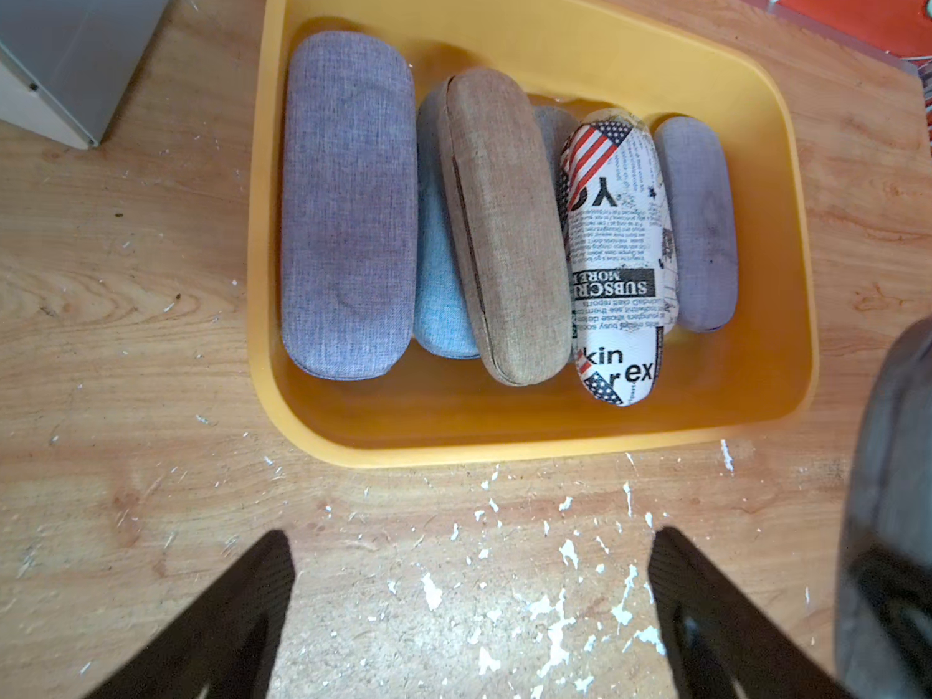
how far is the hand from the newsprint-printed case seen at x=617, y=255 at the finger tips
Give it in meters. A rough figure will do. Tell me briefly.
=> 0.19 meters, roughly.
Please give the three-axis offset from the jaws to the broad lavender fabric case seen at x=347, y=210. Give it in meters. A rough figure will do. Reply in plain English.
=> To get to the broad lavender fabric case seen at x=347, y=210: 0.06 meters left, 0.04 meters up and 0.13 meters forward.
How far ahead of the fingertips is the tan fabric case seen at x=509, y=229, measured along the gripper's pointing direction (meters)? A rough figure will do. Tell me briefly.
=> Looks like 0.14 meters.
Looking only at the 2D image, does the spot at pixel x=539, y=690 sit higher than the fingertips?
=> No.
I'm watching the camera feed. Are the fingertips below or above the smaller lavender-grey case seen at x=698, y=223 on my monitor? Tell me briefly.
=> In the 2D image, the fingertips are below the smaller lavender-grey case seen at x=698, y=223.
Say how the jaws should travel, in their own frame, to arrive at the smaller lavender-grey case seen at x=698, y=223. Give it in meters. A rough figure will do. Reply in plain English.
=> 0.17 meters right, 0.00 meters up and 0.24 meters forward in the gripper frame.
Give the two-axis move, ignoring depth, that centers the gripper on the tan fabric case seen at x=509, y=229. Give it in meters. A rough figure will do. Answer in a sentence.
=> You'd go 0.02 meters right and 0.03 meters up.
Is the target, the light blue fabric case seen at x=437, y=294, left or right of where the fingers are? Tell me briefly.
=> Left, no doubt.
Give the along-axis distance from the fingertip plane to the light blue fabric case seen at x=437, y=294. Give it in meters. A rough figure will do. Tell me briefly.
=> 0.15 meters in the pointing direction.
